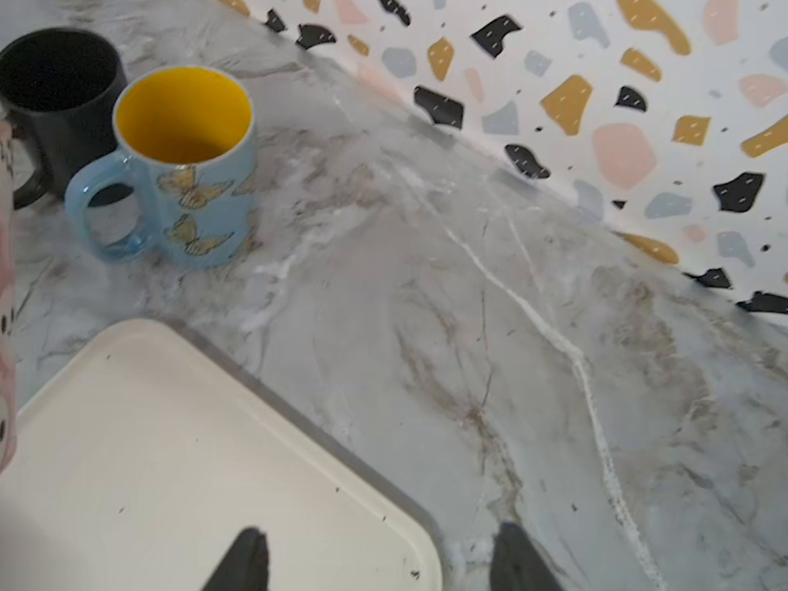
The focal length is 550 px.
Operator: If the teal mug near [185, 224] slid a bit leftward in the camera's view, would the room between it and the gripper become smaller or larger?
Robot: Larger
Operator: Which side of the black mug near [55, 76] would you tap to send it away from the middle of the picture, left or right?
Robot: Right
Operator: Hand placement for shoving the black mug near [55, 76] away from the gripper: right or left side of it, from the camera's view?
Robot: Right
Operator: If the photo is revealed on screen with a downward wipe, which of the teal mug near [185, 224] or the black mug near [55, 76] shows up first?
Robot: The black mug
